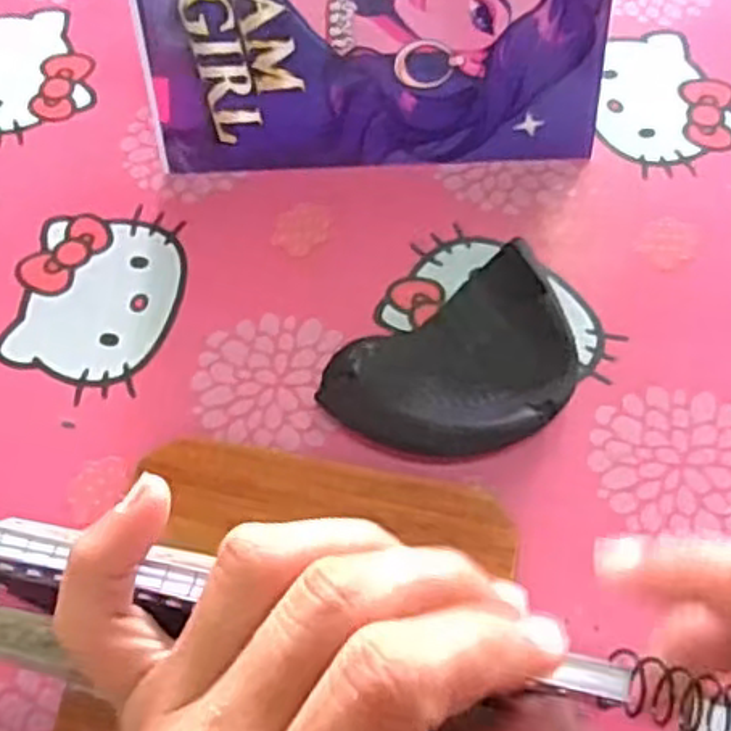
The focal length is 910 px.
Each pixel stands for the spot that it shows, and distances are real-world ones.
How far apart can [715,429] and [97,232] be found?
0.277 metres

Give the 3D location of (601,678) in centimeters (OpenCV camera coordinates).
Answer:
(4.7, 6.2, 19.1)

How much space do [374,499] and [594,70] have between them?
0.209 m

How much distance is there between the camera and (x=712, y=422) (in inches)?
14.53

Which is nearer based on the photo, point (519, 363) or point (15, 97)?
point (519, 363)

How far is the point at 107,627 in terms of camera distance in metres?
0.189

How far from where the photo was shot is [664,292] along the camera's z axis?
0.392m

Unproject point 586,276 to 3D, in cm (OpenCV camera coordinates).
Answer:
(9.6, -3.9, 39.5)

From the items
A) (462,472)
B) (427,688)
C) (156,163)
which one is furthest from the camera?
(156,163)

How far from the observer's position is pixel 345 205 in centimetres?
41.3

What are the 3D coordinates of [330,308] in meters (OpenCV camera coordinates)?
(-0.015, -0.025, 0.392)

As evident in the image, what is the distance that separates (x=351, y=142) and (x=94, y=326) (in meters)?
0.141

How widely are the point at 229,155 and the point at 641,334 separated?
0.200 m

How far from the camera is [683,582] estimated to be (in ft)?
0.598

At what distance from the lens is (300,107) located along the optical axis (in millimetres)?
397

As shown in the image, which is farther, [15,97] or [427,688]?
[15,97]

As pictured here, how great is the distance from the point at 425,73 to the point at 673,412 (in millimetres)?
176

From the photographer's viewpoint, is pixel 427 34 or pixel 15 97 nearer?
pixel 427 34

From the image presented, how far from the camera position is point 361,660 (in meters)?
0.158

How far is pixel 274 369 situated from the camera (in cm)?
38.3

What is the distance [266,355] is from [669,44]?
25.8cm

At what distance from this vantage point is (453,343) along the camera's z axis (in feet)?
1.216

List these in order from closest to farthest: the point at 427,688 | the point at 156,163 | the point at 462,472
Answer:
the point at 427,688
the point at 462,472
the point at 156,163
